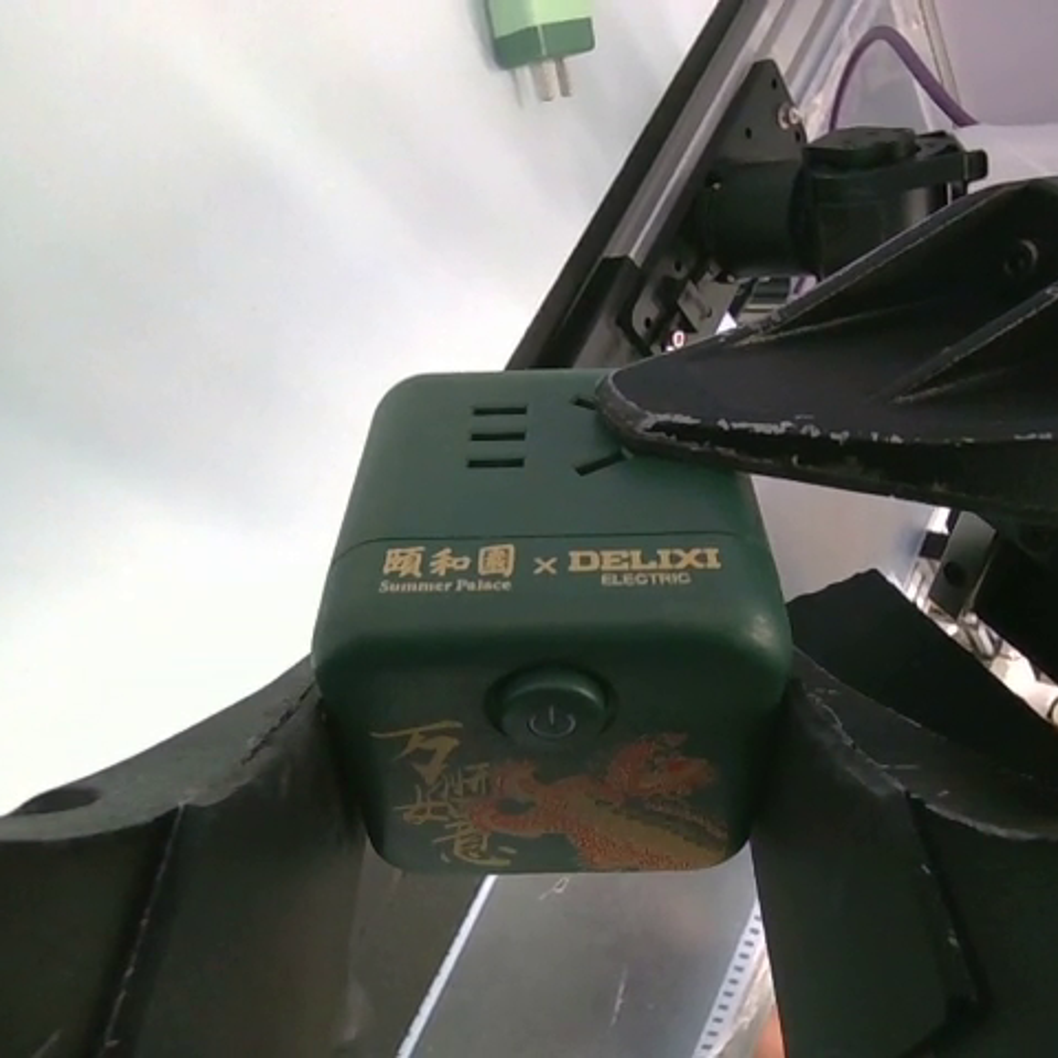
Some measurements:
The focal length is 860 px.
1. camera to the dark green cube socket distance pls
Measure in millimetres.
96 millimeters
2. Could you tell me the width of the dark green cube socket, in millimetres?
55 millimeters
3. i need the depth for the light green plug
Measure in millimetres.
366 millimeters
